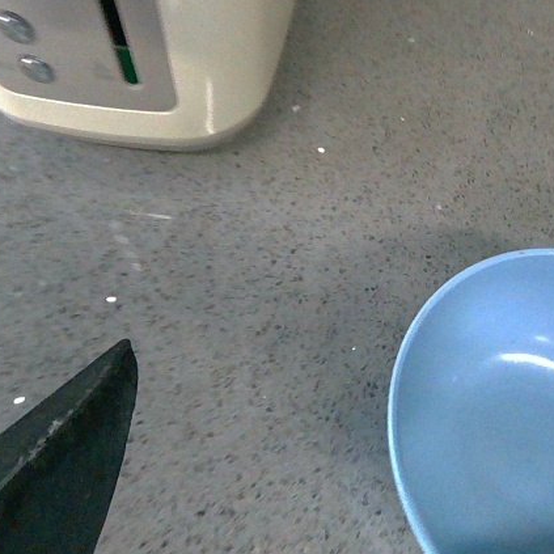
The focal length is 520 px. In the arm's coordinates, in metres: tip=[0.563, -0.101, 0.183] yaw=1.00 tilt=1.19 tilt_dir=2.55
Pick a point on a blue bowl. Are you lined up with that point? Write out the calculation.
Blue bowl: at (497, 476)
Going straight down, the gripper lands at: (296, 504)
Error right in the picture ≈ 0.077 m
Error up in the picture ≈ 0.010 m
Picture right, in the arm's axes = (cos(yaw), sin(yaw)) = (cos(1.00), sin(1.00)) = (0.540, 0.841)
Picture up, in the arm's axes = (-sin(yaw), cos(yaw)) = (-0.841, 0.540)
Move = error right × picture right + error up × picture up = 0.077 × (0.540, 0.841) + 0.010 × (-0.841, 0.540) = (0.033, 0.070) m
New position = tip + move = (0.563, -0.101) + (0.033, 0.070) = (0.596, -0.031) m
Distance to move = √(0.033² + 0.070²) = 0.077 m
Lined up (within 0.02 m)? 0.077 ≥ 0.02, so no
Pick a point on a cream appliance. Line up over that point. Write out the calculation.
Cream appliance: at (138, 37)
Going straight down, the gripper lands at: (296, 504)
Error right in the picture ≈ -0.069 m
Error up in the picture ≈ 0.137 m
Picture right, in the arm's axes = (cos(yaw), sin(yaw)) = (cos(1.00), sin(1.00)) = (0.540, 0.841)
Picture up, in the arm's axes = (-sin(yaw), cos(yaw)) = (-0.841, 0.540)
Move = error right × picture right + error up × picture up = -0.069 × (0.540, 0.841) + 0.137 × (-0.841, 0.540) = (-0.152, 0.016) m
New position = tip + move = (0.563, -0.101) + (-0.152, 0.016) = (0.411, -0.085) m
Distance to move = √((-0.152)² + 0.016²) = 0.153 m
Lined up to begin with (within 0.02 m)? 0.153 ≥ 0.02, so no
